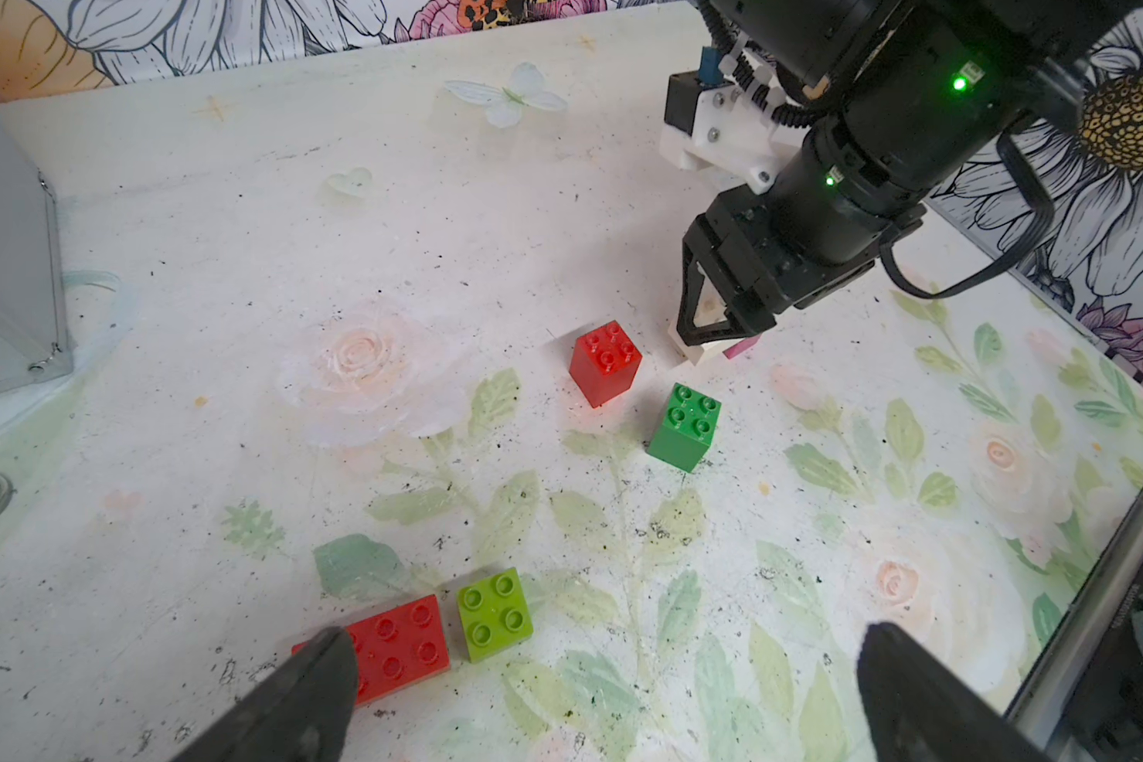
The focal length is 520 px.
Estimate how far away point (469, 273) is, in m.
0.39
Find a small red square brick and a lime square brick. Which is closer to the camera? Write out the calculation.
Small red square brick: pixel (607, 357), depth ≈ 32.3 cm
Lime square brick: pixel (494, 605), depth ≈ 25.3 cm
Compare the depths: 25.3 < 32.3
Closer to the camera: lime square brick
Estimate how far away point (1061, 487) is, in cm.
38.5
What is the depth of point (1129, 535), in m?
0.37
